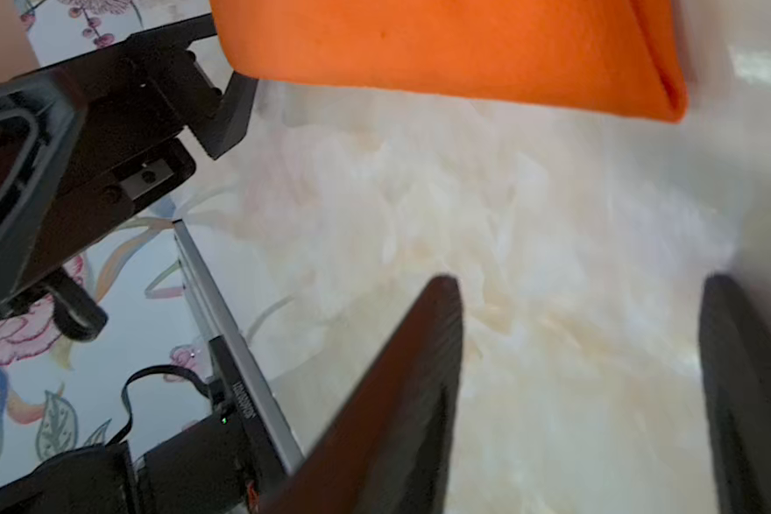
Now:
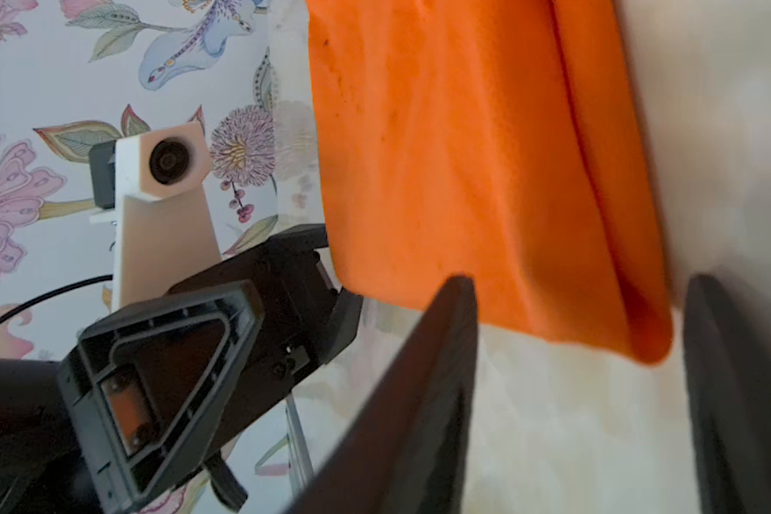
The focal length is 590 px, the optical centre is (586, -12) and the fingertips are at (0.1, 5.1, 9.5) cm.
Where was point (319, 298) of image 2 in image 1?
[203, 95]
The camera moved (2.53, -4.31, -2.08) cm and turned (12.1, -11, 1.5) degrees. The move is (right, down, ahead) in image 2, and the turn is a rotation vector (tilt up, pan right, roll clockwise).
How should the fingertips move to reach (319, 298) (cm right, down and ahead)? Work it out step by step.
Match in image 1: (203, 95)
Lens distortion: small, but non-square pixels can throw off triangulation
Estimated depth: about 29.1 cm
Right of the camera: about -13.2 cm
Down from the camera: about 14.3 cm
Offset = (right, down, depth) - fingertips = (-13.2, 14.3, 29.1) - (0.1, 5.1, 9.5) = (-13.3, 9.2, 19.6) cm
Between the fingers? no
